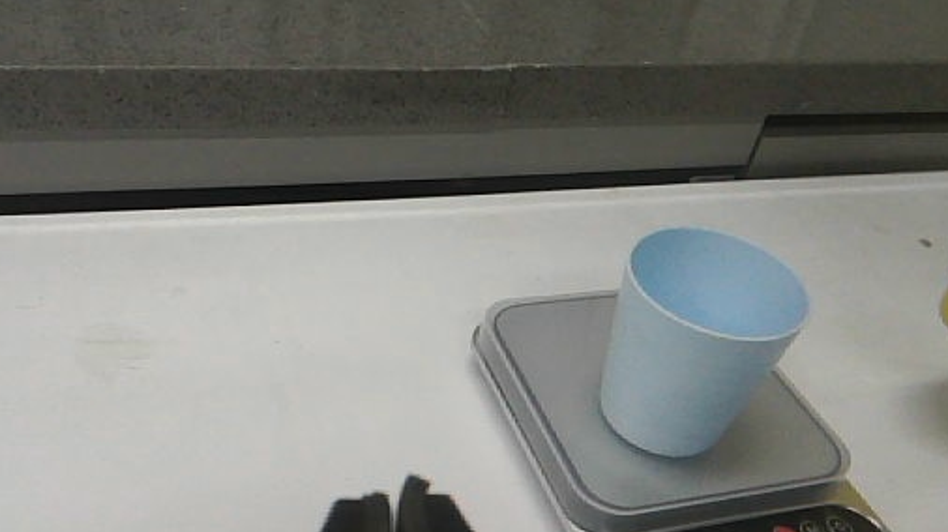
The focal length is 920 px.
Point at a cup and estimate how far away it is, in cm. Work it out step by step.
Position in the image: (709, 310)
Opposite edges: (667, 455), (733, 236)
Size in pixels = sqrt((733 - 667)**2 + (455 - 236)**2) = 229 px
Real size ~ 10.1 cm
Distance from the camera = focal length * real size / size in pixels = 920 * 10.1 / 229 = 40.6 cm
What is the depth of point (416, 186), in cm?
63.6
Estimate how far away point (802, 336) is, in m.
0.559
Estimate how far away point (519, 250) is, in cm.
59.6
